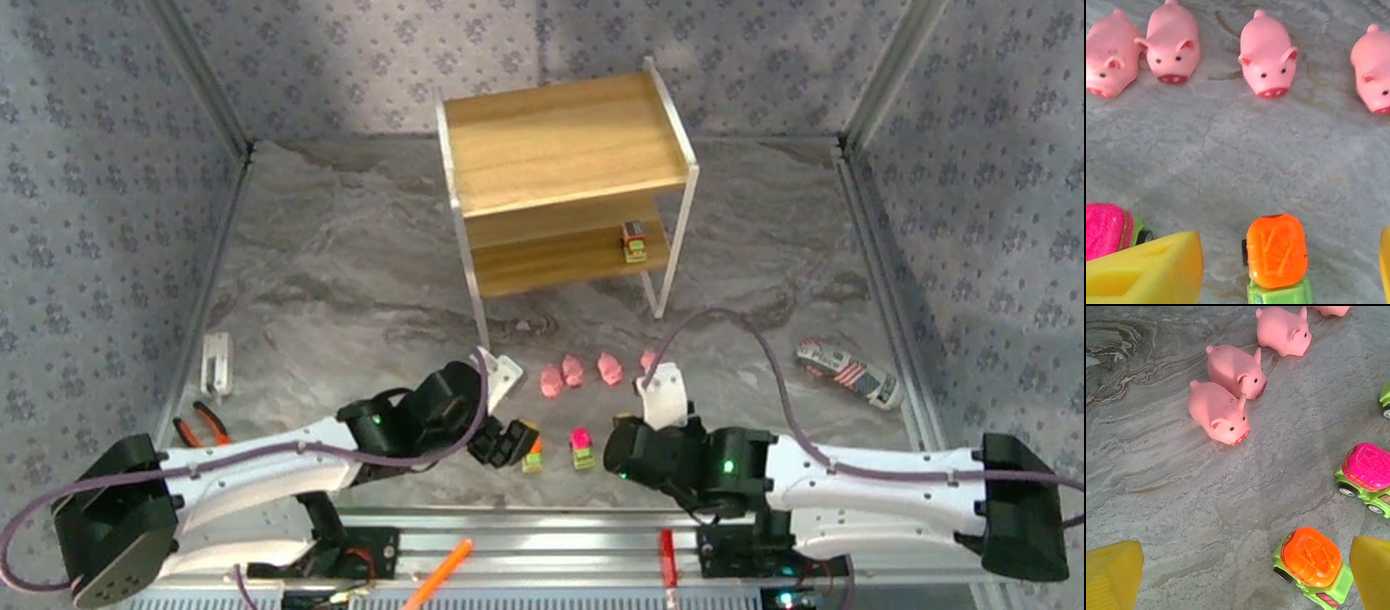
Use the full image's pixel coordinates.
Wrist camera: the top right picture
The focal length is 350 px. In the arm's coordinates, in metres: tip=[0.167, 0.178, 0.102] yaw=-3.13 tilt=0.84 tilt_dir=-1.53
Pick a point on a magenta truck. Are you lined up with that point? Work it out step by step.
Magenta truck: pixel (1096, 232)
Spot straight below the gripper: (1295, 252)
Gap right in the picture ~ -0.086 m
Gap up in the picture ~ 0.009 m
Picture right, in the arm's axes = (cos(yaw), sin(yaw)) = (cos(-3.13), sin(-3.13)) = (-1.000, -0.012)
Picture up, in the arm's axes = (-sin(yaw), cos(yaw)) = (0.012, -1.000)
Move = gap right * picture right + gap up * picture up = -0.086 * (-1.000, -0.012) + 0.009 * (0.012, -1.000) = (0.086, -0.008) m
Goal = tip + move = (0.167, 0.178) + (0.086, -0.008) = (0.253, 0.170) m
Length of the move = sqrt(0.086**2 + (-0.008)**2) = 0.086 m
Lined up (within 0.02 m)? 0.086 >= 0.02, so no
